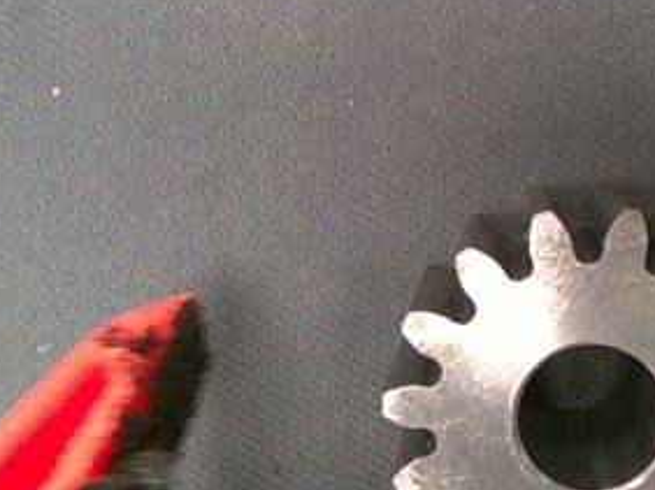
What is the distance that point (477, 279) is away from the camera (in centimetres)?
9.5

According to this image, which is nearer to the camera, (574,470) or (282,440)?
(574,470)

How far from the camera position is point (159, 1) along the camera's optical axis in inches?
4.68

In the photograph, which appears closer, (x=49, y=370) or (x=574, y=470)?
(x=574, y=470)

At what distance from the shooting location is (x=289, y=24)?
11.6cm

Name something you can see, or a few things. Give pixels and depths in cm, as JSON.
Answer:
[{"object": "smaller gear", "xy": [593, 412], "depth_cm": 11.4}]

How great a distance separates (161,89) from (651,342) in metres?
0.069

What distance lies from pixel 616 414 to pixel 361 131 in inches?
1.87

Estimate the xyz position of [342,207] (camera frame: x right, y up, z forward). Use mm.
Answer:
(2, 5, 119)

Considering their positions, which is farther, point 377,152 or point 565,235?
point 377,152

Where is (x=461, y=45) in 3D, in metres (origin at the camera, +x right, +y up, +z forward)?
(0.017, 0.025, 0.113)

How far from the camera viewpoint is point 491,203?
4.52 inches

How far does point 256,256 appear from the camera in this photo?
0.400 feet

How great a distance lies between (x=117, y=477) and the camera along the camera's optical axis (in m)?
0.080

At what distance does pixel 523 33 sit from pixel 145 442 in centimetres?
6.4

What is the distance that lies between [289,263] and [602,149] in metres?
0.043

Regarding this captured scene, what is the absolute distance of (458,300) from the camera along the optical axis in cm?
10.3

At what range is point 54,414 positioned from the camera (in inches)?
3.25
